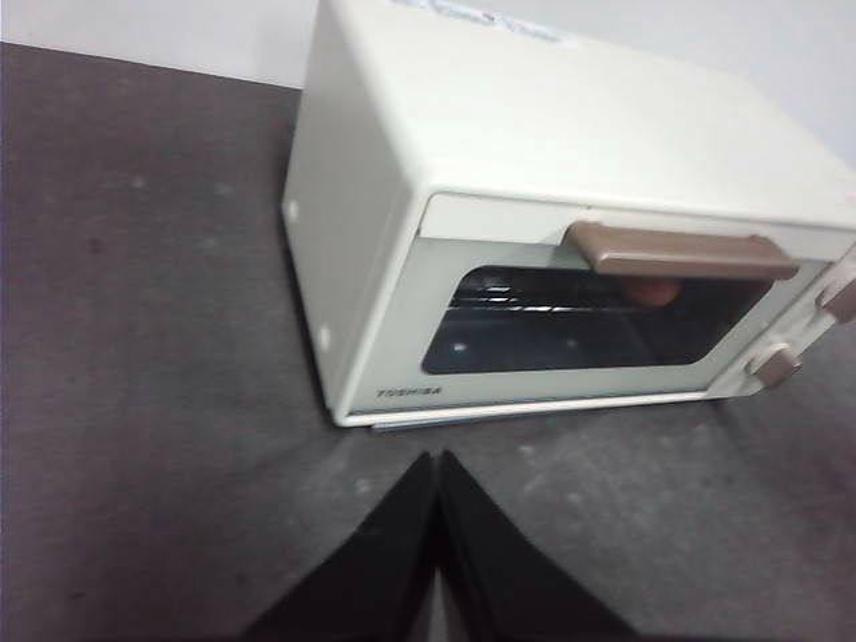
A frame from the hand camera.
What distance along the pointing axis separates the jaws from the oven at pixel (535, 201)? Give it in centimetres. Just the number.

16.0

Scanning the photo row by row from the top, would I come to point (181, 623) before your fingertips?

no

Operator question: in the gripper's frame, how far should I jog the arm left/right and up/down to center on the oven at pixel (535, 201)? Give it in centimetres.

right 4.1, up 2.8

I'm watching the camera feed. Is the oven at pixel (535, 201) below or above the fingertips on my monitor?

above

